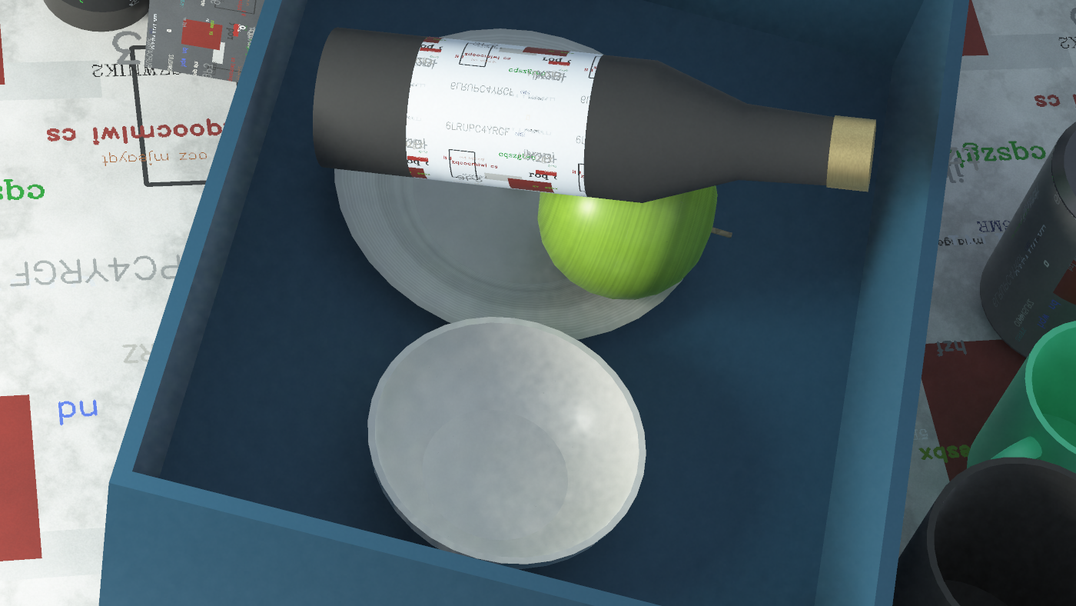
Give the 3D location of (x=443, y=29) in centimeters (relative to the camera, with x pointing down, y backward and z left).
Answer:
(-13.2, -128.0, 4.6)

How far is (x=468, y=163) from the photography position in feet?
3.625

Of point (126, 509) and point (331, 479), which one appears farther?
point (331, 479)

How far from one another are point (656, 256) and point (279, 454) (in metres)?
0.184

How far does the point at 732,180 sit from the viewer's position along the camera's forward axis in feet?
3.629

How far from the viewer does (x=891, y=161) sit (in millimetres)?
1245

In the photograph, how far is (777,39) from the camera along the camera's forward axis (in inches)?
51.70

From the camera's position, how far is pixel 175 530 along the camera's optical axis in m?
1.011

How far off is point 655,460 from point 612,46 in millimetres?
229

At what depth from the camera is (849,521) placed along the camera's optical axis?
1.116 meters

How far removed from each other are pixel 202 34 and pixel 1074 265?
0.407 metres

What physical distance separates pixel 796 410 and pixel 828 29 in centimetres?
21.2

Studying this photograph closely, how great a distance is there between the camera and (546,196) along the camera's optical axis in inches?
45.83

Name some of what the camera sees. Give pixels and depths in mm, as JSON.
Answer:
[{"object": "bottle", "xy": [561, 121], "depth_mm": 1089}]

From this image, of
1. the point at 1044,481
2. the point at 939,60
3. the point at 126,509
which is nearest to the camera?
the point at 126,509

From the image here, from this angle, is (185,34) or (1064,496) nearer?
(1064,496)

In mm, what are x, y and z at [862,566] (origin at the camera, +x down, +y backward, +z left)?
(105, -1062, -130)

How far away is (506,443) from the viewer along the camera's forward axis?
1.160 metres
